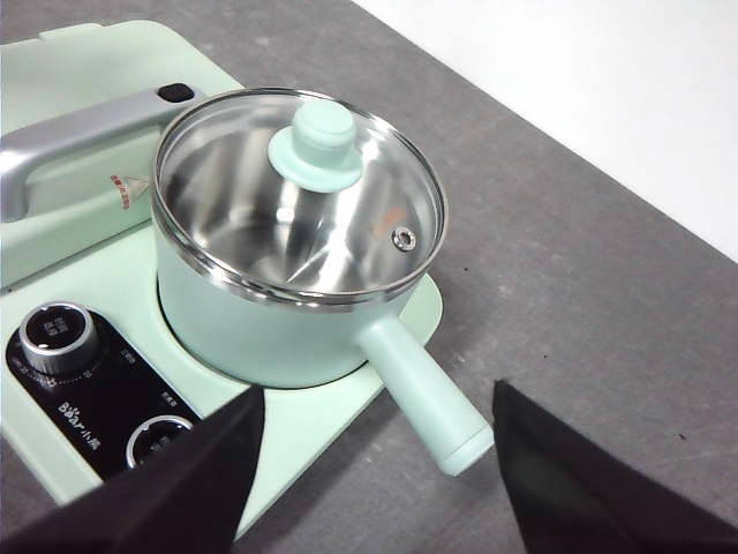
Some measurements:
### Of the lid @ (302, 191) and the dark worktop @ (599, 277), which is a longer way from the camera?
The dark worktop.

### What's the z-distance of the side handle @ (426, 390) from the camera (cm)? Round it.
25 centimeters.

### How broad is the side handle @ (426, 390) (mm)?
28 millimeters.

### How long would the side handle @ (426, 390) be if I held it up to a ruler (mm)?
82 millimeters.

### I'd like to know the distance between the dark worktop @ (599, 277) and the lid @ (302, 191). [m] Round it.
0.38 meters.

